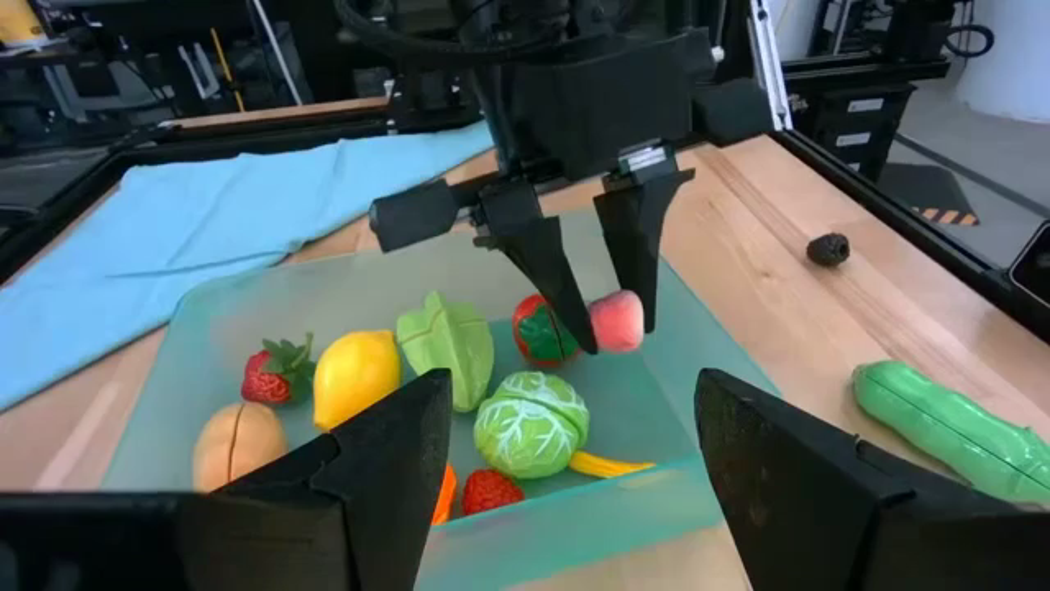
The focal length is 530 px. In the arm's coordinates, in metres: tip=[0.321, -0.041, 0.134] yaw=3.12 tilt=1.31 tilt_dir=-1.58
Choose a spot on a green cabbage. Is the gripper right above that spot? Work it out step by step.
Green cabbage: pixel (529, 422)
Where the gripper would land: below the picture
Offset right in the picture ≈ -0.017 m
Offset up in the picture ≈ 0.081 m
Picture right, in the arm's axes = (cos(yaw), sin(yaw)) = (cos(3.12), sin(3.12)) = (-1.000, 0.022)
Picture up, in the arm's axes = (-sin(yaw), cos(yaw)) = (-0.022, -1.000)
Move = offset right × picture right + offset up × picture up = -0.017 × (-1.000, 0.022) + 0.081 × (-0.022, -1.000) = (0.015, -0.081) m
New position = tip + move = (0.321, -0.041) + (0.015, -0.081) = (0.336, -0.122) m
Distance to move = √(0.015² + (-0.081)²) = 0.082 m
Lined up (within 0.02 m)? 0.082 ≥ 0.02, so no
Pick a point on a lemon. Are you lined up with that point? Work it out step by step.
Lemon: pixel (355, 378)
Where the gripper would land: below the picture
Offset right in the picture ≈ -0.107 m
Offset up in the picture ≈ 0.122 m
Picture right, in the arm's axes = (cos(yaw), sin(yaw)) = (cos(3.12), sin(3.12)) = (-1.000, 0.022)
Picture up, in the arm's axes = (-sin(yaw), cos(yaw)) = (-0.022, -1.000)
Move = offset right × picture right + offset up × picture up = -0.107 × (-1.000, 0.022) + 0.122 × (-0.022, -1.000) = (0.104, -0.124) m
New position = tip + move = (0.321, -0.041) + (0.104, -0.124) = (0.425, -0.165) m
Distance to move = √(0.104² + (-0.124)²) = 0.162 m
Lined up (within 0.02 m)? 0.162 ≥ 0.02, so no
